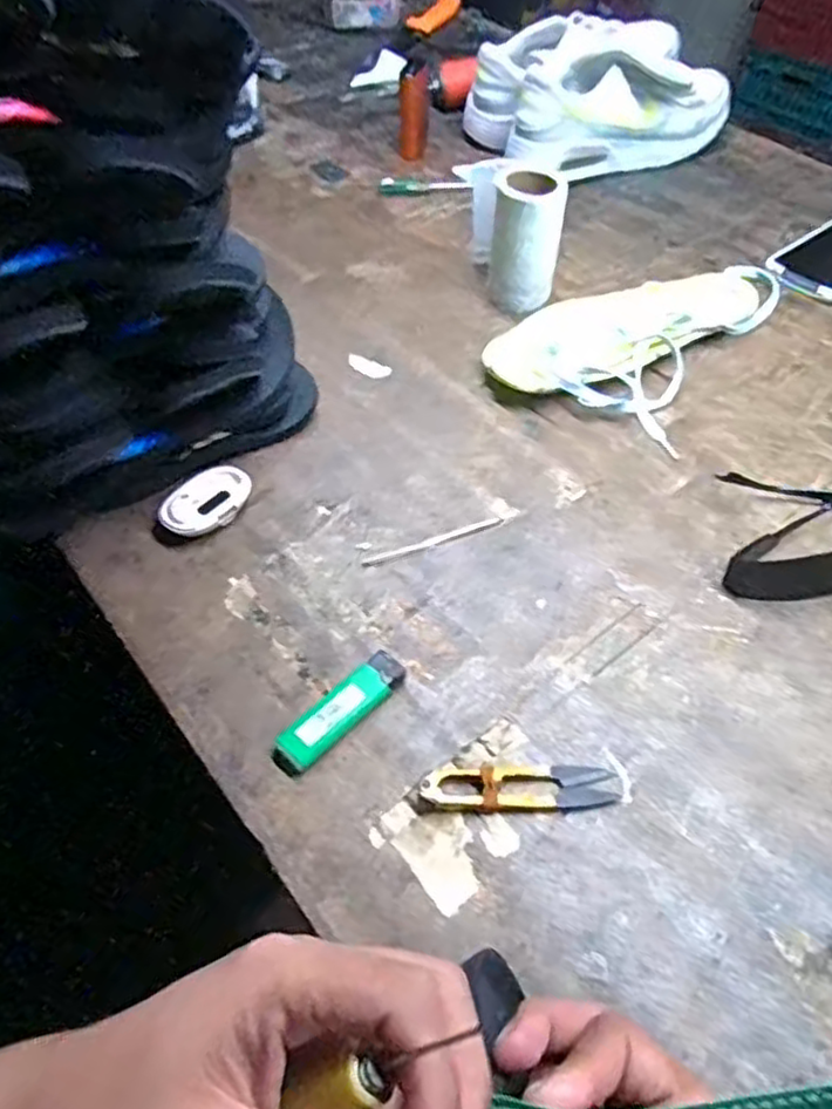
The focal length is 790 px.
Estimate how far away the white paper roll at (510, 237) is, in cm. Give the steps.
Endpoints: (510, 160), (511, 315)
Actual size ≈ 13.2 cm
Apparent size = sqrt((511 - 510)^2 + (315 - 160)^2) = 155 px
Distance from the camera = focal length * actual size / apparent size = 790 * 13.2 / 155 = 67.3 cm
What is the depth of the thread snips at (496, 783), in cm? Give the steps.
Endpoints: (417, 792), (619, 792)
Actual size ≈ 10.6 cm
Apparent size = 619 - 417 = 202 px
Distance from the camera = focal length * actual size / apparent size = 790 * 10.6 / 202 = 41.5 cm
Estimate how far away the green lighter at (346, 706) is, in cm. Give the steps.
Endpoints: (278, 766), (397, 660)
Actual size ≈ 8.9 cm
Apparent size = sqrt((397 - 278)^2 + (766 - 660)^2) = 159 px
Distance from the camera = focal length * actual size / apparent size = 790 * 8.9 / 159 = 44.2 cm
